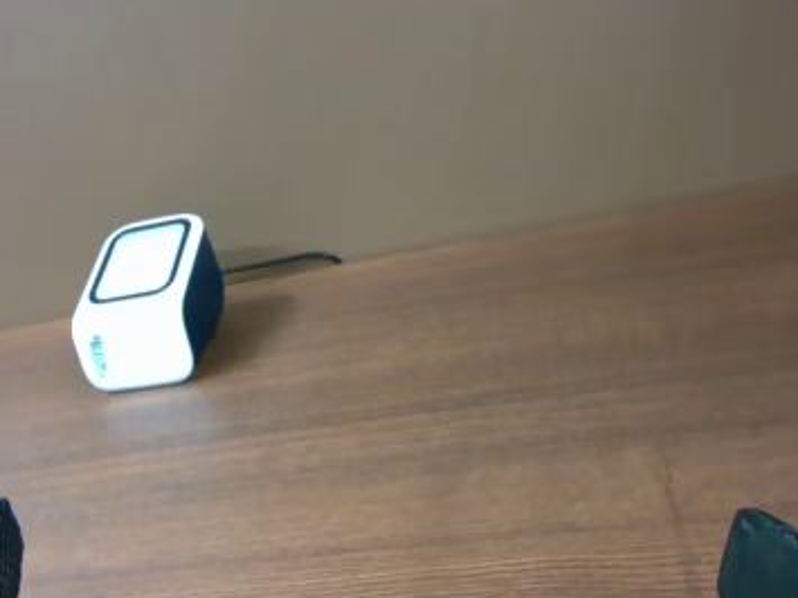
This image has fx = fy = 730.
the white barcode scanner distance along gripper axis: 382 millimetres
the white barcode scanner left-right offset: left: 158 millimetres
